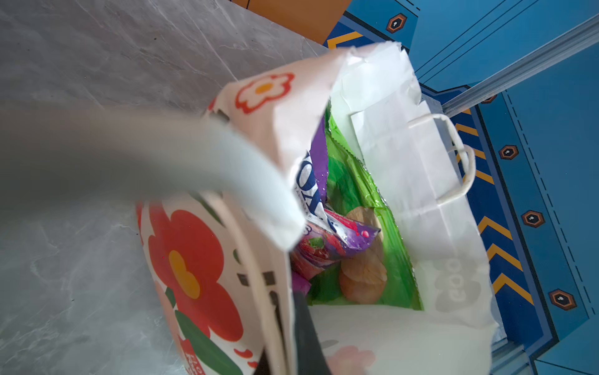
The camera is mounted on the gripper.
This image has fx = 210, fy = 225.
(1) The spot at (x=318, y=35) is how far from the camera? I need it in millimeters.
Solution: Somewhere near 530 mm.
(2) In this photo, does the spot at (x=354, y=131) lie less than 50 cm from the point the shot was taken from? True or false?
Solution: True.
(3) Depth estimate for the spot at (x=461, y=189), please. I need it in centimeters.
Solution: Maybe 20.3 cm.
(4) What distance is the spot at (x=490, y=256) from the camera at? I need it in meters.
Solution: I'd estimate 0.678 m.
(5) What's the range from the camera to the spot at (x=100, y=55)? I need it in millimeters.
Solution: 294 mm.
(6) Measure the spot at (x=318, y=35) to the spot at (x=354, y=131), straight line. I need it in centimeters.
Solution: Just about 44.0 cm.
